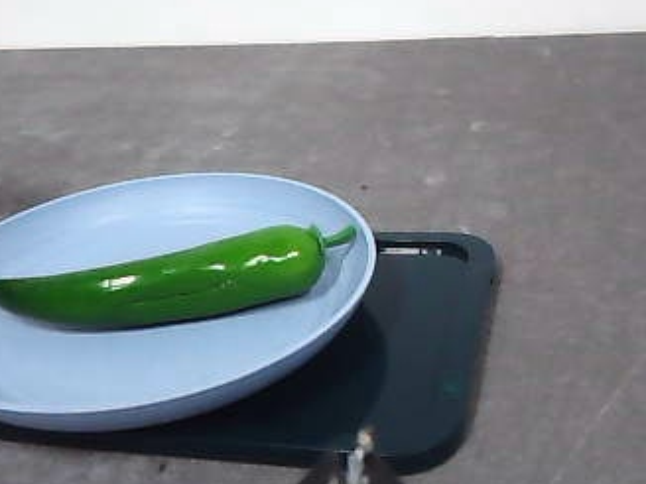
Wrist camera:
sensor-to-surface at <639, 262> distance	41 cm
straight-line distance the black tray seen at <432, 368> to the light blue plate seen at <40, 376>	16 cm
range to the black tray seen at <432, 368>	35 cm
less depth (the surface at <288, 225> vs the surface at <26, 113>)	the surface at <288, 225>
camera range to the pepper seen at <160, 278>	37 cm
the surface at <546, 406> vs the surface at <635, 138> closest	the surface at <546, 406>
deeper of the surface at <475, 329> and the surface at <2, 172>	the surface at <2, 172>
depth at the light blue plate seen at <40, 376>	36 cm
